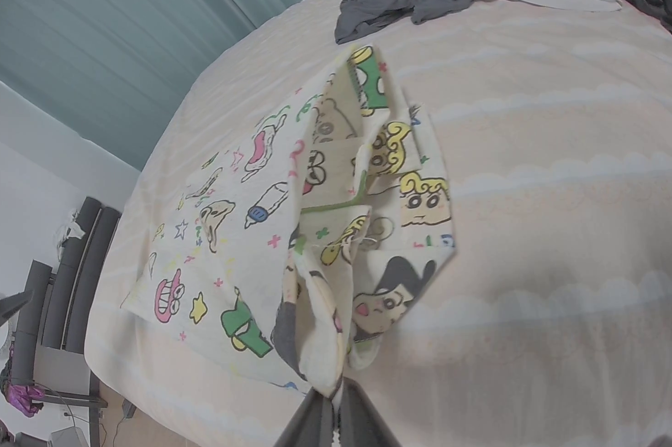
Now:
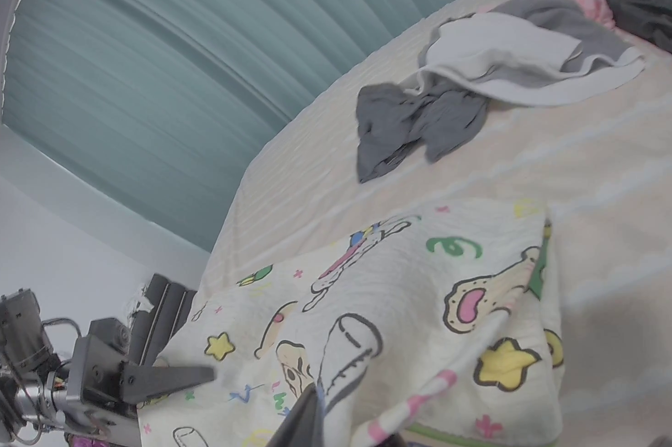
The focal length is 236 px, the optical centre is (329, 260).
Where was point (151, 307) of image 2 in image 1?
[83, 234]
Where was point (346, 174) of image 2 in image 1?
[320, 43]
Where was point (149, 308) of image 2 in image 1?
[80, 234]
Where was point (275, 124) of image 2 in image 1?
[238, 31]
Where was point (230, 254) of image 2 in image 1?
[174, 141]
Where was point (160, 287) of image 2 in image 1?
[92, 212]
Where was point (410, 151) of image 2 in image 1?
[394, 19]
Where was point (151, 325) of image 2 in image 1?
[82, 254]
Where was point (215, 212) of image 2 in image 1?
[158, 128]
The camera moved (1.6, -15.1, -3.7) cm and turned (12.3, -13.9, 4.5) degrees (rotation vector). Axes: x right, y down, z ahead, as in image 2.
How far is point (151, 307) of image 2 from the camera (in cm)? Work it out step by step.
Same point in image 1: (83, 234)
Lens distortion: too large to triangulate
Depth by eye ≈ 175.1 cm
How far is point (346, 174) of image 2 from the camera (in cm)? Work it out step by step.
Same point in image 1: (320, 43)
Lens distortion: too large to triangulate
Depth by eye ≈ 45.0 cm
